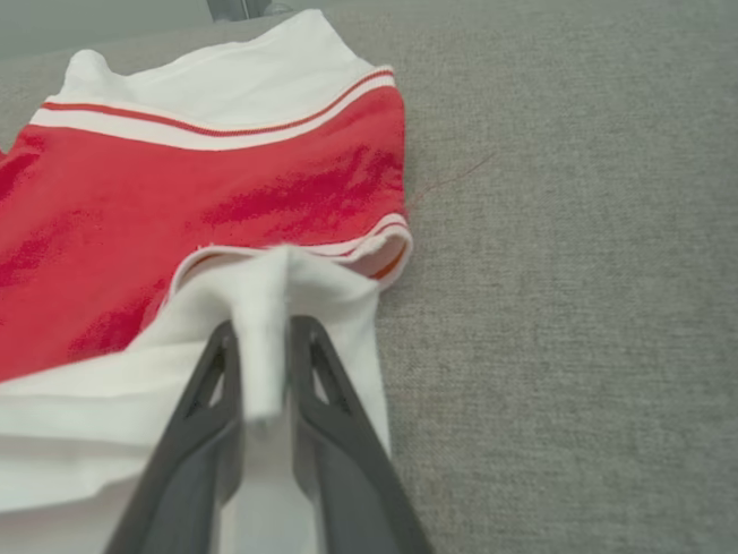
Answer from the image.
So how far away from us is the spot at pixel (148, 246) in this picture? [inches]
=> 6.8 in
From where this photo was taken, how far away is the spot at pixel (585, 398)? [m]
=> 0.143 m
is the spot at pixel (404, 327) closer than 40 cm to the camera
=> yes
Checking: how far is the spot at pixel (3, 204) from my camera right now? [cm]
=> 19.8 cm
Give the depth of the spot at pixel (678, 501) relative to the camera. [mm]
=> 128 mm
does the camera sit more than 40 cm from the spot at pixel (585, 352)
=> no
